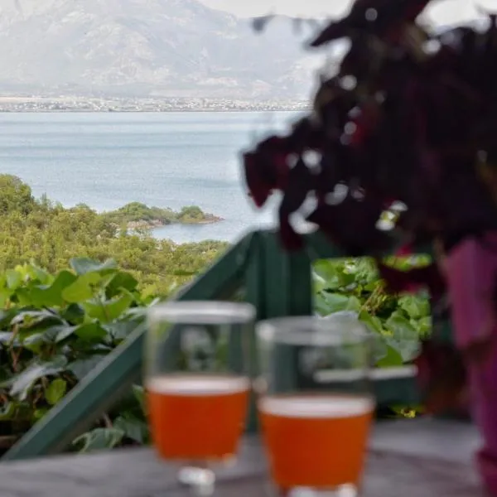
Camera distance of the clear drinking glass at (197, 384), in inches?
41.9 in
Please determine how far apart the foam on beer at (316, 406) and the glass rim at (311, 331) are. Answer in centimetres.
4.7 cm
